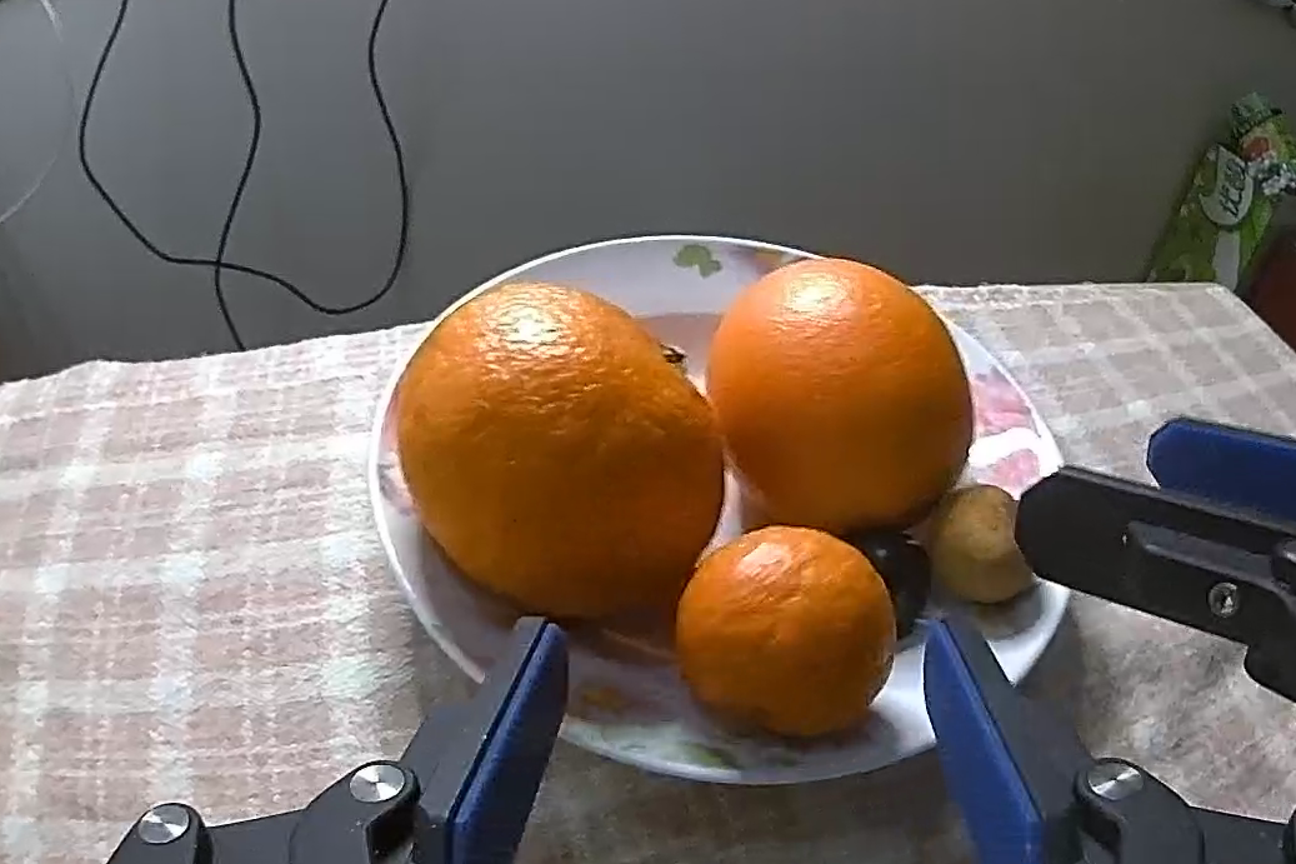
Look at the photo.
To get to the green package, must the small mandarin move right or left in the picture?
Answer:
Right.
Taking the small mandarin as the reference, is the green package closer or farther from the camera's point of view?
Answer:
Farther.
In the displayed image, does the green package lie down or up relative to the small mandarin?
Answer:
Up.
